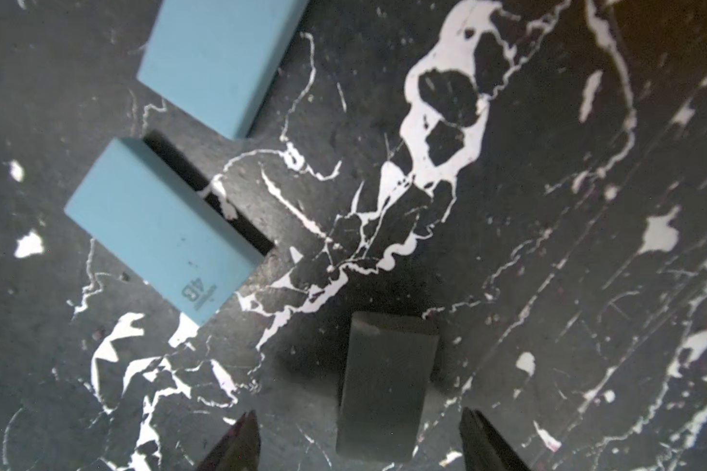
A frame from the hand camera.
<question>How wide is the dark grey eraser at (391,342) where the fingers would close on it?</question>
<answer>Somewhere near 2.4 cm.</answer>
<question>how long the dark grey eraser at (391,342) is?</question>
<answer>around 4.6 cm</answer>
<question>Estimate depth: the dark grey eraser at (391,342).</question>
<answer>9.2 cm, roughly.</answer>
